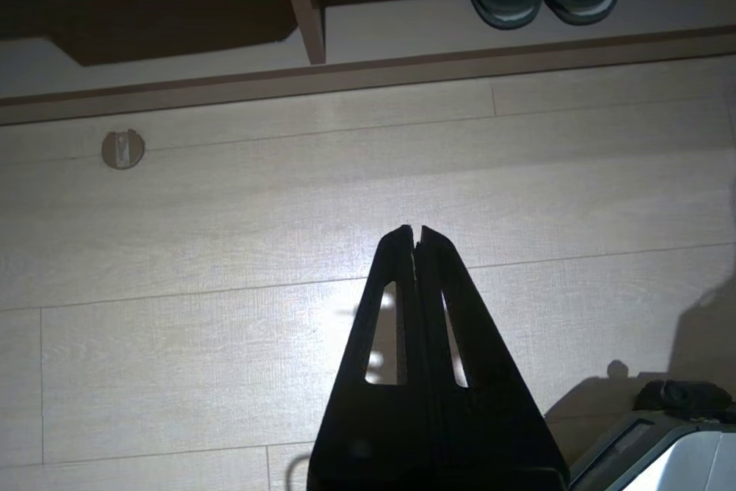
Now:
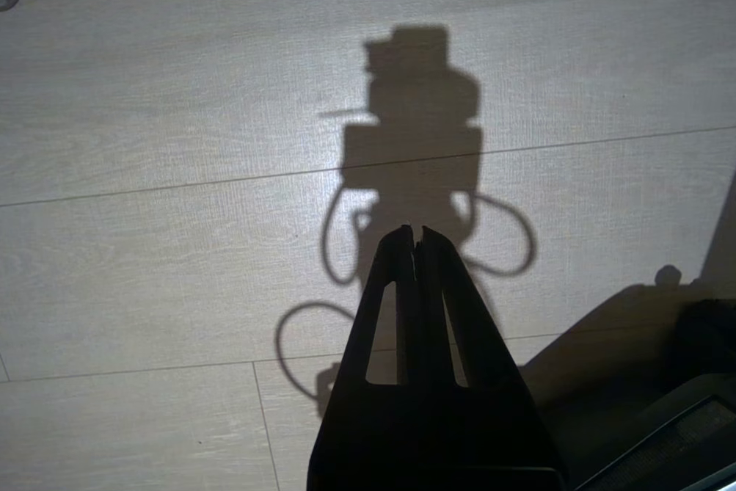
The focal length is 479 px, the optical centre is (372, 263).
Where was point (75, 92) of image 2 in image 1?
[162, 221]
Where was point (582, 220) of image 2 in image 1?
[539, 321]
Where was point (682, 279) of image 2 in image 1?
[630, 373]
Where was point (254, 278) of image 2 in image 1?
[276, 366]
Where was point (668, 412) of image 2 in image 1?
[609, 440]
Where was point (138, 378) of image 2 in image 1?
[161, 461]
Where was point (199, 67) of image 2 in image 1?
[253, 207]
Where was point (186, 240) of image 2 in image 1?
[225, 333]
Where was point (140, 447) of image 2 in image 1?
out of view
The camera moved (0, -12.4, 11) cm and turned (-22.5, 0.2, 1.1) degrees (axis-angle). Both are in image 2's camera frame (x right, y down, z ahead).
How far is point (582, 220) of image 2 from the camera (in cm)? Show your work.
Same point in image 1: (539, 321)
Lens distortion: small
Corrected for the turn = (539, 321) rotated by (22.5, -0.2, -1.1) degrees = (542, 126)
Disparity in y = 126 - 220 = -94 px
Pixels from centre = 126 - 263 = -137 px
Depth = (focal length * move down - pixels from centre * move ahead) / disparity = (479 * (-12.4) - (-137) * 11) / (-94) = (-5939.6 - (-1507)) / (-94) = -4432.6 / (-94) = 47.2 cm
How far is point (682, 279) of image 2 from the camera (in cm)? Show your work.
Same point in image 1: (630, 373)
Lens distortion: small
Corrected for the turn = (630, 373) rotated by (22.5, -0.2, -1.1) degrees = (626, 177)
Disparity in y = 177 - 279 = -102 px
Pixels from centre = 177 - 263 = -86 px
Depth = (focal length * move down - pixels from centre * move ahead) / disparity = (479 * (-12.4) - (-86) * 11) / (-102) = (-5939.6 - (-946)) / (-102) = -4993.6 / (-102) = 49.0 cm
